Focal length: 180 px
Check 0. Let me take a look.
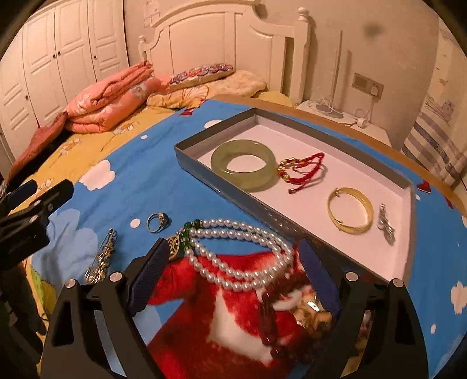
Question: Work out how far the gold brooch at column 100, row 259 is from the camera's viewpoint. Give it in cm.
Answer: 13.4 cm.

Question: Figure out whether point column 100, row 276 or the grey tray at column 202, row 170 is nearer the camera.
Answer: Point column 100, row 276.

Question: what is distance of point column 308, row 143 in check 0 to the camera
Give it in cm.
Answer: 25.9 cm.

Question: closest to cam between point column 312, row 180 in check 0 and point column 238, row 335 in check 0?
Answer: Point column 238, row 335 in check 0.

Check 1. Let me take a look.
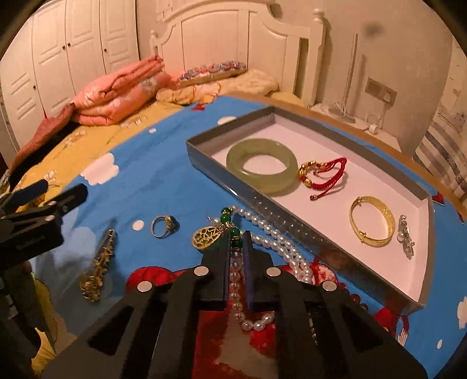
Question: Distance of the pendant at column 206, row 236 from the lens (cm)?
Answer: 14.0 cm.

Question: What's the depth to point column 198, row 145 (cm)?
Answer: 20.4 cm.

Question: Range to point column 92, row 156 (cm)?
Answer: 54.1 cm.

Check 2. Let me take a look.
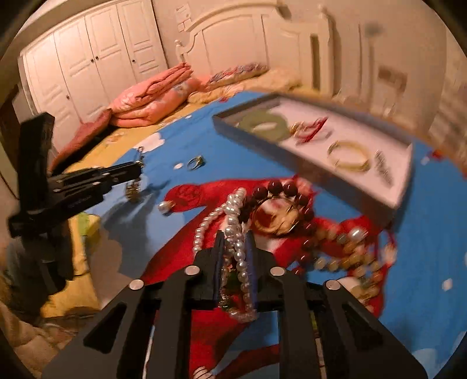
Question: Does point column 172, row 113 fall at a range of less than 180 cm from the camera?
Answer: Yes.

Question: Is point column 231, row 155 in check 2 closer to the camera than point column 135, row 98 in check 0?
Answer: Yes.

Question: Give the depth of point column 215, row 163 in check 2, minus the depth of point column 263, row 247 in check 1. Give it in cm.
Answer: 9.9 cm.

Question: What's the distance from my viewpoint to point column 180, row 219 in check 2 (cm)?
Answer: 18.3 cm.

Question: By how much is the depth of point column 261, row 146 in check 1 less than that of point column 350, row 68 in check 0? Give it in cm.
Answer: 40.5 cm.

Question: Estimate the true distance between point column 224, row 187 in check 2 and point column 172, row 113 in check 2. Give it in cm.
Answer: 102.3 cm.

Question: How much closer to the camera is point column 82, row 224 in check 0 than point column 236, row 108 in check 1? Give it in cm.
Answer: 16.0 cm.

